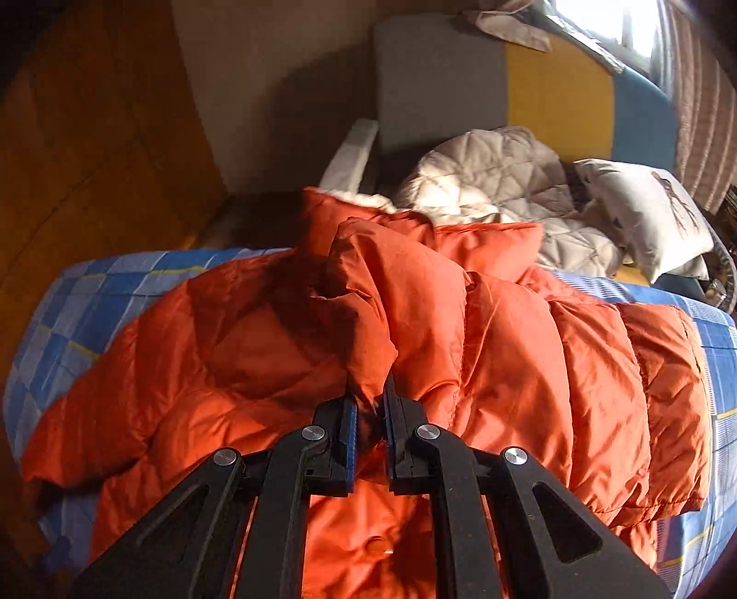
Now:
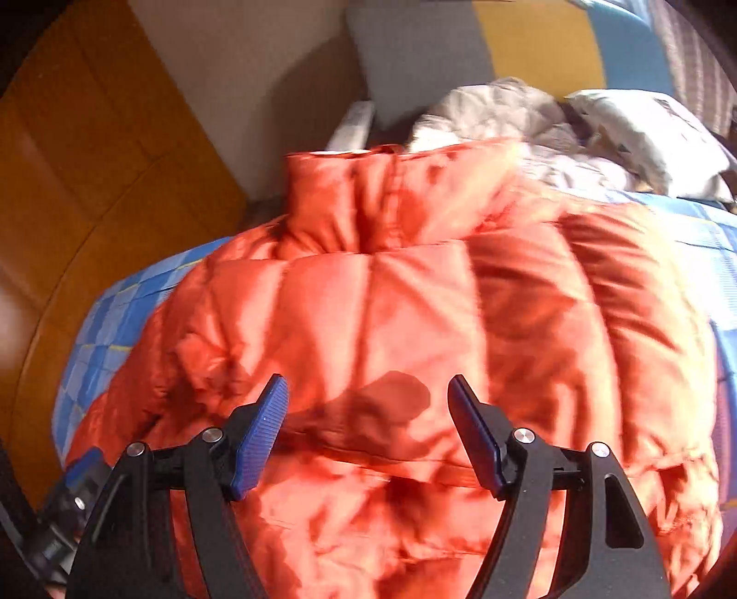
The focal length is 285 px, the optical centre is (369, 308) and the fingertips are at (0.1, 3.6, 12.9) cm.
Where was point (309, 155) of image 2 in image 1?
[330, 198]
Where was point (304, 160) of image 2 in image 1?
[325, 204]
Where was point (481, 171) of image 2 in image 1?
[506, 257]
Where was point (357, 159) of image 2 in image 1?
[388, 219]
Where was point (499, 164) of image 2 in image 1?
[522, 254]
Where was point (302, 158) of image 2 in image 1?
[323, 201]
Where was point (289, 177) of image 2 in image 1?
[307, 218]
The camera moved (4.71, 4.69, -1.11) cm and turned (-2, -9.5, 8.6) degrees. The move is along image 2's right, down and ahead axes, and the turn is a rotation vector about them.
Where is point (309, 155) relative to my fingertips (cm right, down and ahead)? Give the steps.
Same point in image 1: (330, 198)
Lens distortion: too large to triangulate
Depth ≈ 23.7 cm
Right of the camera ≈ -5.6 cm
Down from the camera ≈ -14.4 cm
From the fingertips = (right, down, depth) − fingertips = (-5.6, -14.4, 23.7) − (0.1, 3.6, 12.9) = (-5.7, -18.0, 10.8) cm
Would the fingertips close on that exact spot? no
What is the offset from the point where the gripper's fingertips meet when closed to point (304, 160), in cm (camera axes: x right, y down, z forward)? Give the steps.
Same point in image 1: (325, 204)
Lens distortion: too large to triangulate
Depth ≈ 23.5 cm
Right of the camera ≈ -6.0 cm
Down from the camera ≈ -13.7 cm
From the fingertips = (right, down, depth) − fingertips = (-6.0, -13.7, 23.5) − (0.1, 3.6, 12.9) = (-6.1, -17.3, 10.6) cm
Would the fingertips close on that exact spot? no
